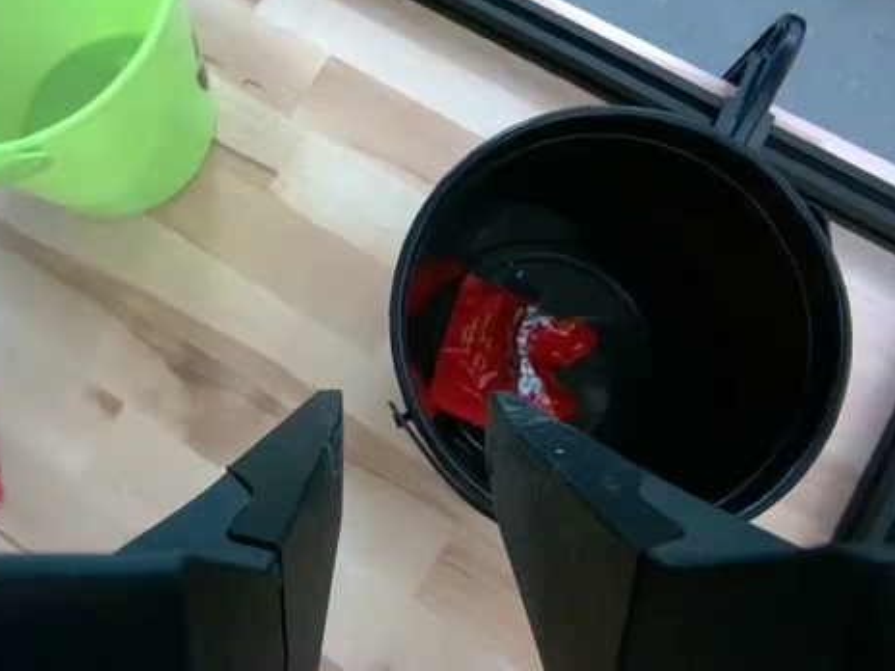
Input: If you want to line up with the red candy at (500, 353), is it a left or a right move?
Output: right
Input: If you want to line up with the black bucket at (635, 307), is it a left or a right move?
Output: right
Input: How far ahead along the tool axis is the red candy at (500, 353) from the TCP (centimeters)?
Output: 17.3 cm
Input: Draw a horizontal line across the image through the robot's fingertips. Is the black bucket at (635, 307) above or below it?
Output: above
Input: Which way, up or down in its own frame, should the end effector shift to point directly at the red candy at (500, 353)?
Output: down
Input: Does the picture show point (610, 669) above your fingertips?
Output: no
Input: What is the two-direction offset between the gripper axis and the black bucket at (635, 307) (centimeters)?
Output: right by 12.1 cm and down by 4.8 cm
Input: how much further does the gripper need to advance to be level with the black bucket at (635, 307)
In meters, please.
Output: 0.198 m
